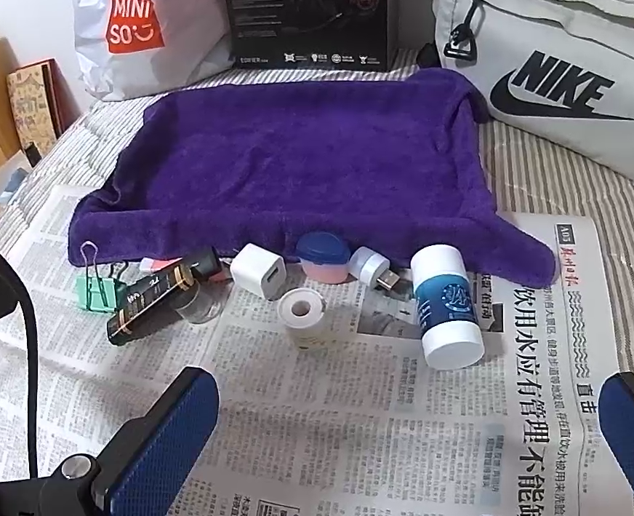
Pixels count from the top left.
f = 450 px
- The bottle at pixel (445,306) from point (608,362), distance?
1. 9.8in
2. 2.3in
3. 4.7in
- 3
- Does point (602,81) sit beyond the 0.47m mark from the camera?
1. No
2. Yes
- 1
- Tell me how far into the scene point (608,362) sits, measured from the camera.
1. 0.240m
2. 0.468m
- 1
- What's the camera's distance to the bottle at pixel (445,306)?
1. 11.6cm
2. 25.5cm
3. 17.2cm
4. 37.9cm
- 2
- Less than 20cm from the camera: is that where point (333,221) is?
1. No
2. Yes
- 1
